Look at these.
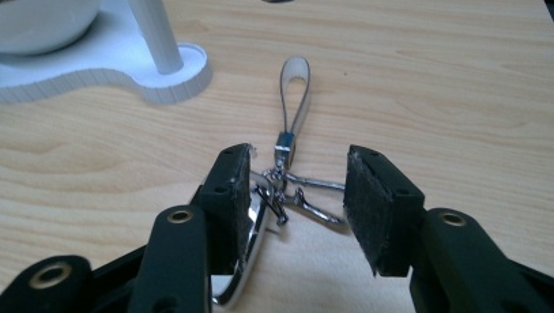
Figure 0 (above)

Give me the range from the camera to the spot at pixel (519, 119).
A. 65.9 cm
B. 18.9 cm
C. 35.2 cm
B. 18.9 cm
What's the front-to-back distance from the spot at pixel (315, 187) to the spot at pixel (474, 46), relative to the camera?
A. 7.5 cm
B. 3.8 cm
A. 7.5 cm
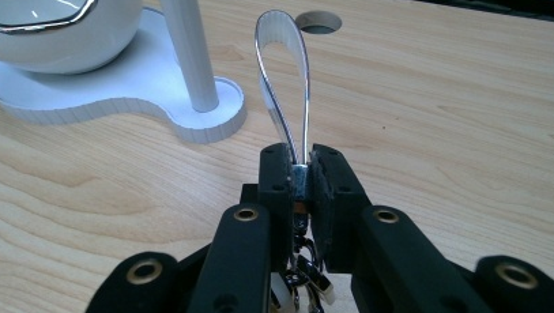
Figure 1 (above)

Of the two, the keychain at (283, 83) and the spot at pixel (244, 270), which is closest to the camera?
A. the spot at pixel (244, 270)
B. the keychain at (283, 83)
A. the spot at pixel (244, 270)
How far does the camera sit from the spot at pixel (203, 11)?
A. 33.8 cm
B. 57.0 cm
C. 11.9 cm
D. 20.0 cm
A. 33.8 cm
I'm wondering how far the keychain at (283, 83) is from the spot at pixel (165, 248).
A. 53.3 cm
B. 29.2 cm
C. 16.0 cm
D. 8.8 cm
C. 16.0 cm
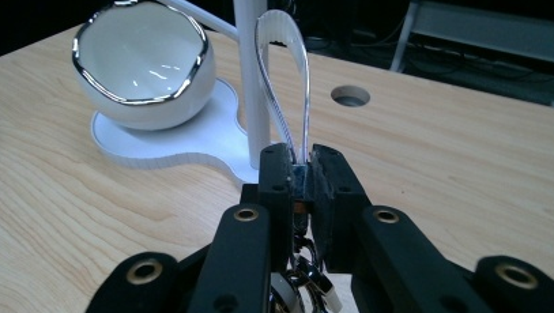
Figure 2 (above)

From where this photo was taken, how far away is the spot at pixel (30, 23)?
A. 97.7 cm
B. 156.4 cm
A. 97.7 cm
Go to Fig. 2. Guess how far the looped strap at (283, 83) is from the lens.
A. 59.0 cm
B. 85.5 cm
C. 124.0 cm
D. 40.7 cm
D. 40.7 cm
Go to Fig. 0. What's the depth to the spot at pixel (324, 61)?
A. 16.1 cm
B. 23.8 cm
B. 23.8 cm
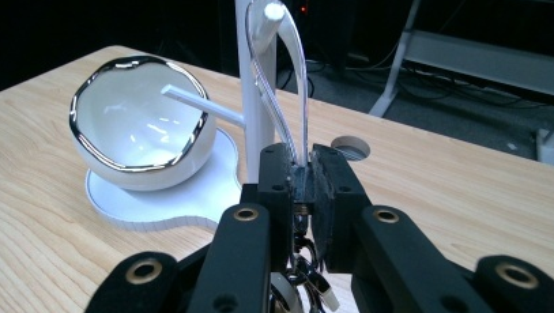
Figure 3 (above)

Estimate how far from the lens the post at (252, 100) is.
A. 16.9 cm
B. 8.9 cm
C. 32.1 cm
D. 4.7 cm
A. 16.9 cm
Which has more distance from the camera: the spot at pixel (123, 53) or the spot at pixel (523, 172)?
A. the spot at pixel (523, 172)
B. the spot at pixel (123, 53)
B. the spot at pixel (123, 53)
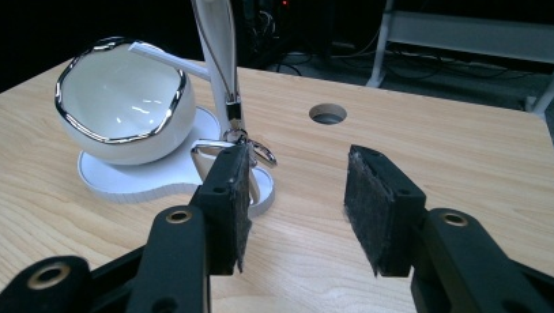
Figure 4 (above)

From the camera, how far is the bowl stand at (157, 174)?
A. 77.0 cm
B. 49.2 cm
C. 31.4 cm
C. 31.4 cm
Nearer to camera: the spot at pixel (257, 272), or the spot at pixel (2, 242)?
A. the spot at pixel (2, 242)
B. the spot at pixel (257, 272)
B. the spot at pixel (257, 272)
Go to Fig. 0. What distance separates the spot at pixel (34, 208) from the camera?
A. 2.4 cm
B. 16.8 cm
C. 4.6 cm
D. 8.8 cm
B. 16.8 cm
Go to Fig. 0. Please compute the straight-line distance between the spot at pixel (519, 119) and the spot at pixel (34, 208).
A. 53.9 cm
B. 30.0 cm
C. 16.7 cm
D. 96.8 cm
B. 30.0 cm
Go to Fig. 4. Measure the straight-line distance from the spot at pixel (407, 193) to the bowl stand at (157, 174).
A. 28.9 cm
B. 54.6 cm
A. 28.9 cm
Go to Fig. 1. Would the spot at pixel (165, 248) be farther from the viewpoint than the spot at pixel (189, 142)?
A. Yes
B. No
B. No
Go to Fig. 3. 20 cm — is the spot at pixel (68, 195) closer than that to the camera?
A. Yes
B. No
B. No
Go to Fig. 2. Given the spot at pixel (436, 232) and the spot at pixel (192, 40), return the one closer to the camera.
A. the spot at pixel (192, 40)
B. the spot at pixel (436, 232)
B. the spot at pixel (436, 232)
